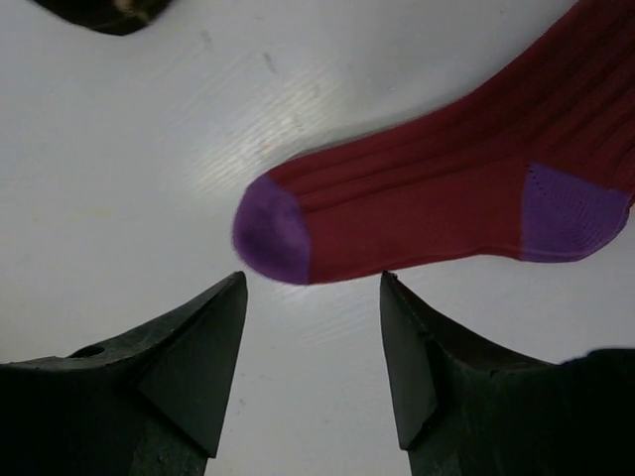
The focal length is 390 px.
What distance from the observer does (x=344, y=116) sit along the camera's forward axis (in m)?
0.206

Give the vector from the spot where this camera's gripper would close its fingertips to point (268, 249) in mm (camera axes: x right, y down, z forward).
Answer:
(-28, -11, 78)

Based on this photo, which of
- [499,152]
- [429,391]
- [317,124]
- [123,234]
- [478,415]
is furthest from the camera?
[123,234]

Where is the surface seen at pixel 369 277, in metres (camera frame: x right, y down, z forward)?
(0.028, 0.026, 0.244)

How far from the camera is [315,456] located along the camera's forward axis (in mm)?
339

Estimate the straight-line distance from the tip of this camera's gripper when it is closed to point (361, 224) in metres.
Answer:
0.075

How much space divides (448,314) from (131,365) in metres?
0.206

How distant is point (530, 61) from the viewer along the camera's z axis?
0.165m

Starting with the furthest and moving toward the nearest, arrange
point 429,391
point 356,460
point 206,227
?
point 356,460
point 206,227
point 429,391

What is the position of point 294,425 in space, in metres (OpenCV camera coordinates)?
(-0.026, 0.161, 0.328)

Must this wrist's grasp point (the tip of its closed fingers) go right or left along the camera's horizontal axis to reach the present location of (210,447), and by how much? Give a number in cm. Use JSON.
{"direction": "left", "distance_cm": 2.6}

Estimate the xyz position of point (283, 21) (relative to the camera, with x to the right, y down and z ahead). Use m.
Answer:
(-0.021, -0.107, 0.194)

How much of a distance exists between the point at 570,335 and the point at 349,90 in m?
0.186

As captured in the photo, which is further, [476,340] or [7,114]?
[7,114]

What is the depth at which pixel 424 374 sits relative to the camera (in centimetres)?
8.0

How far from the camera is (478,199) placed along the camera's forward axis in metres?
0.196

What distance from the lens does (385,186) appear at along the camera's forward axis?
20.3 cm

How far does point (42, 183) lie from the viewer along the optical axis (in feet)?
0.952

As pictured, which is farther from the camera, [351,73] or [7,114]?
[7,114]

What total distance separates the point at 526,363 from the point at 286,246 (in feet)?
0.571

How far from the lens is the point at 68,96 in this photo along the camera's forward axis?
24.9cm

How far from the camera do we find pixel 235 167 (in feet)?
0.779

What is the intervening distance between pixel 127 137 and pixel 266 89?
4.12 inches

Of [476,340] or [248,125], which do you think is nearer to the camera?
[476,340]

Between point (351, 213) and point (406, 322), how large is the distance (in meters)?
0.122

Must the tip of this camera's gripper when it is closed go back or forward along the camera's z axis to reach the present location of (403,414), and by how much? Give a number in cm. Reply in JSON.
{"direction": "back", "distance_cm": 4.6}

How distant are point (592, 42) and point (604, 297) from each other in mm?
130
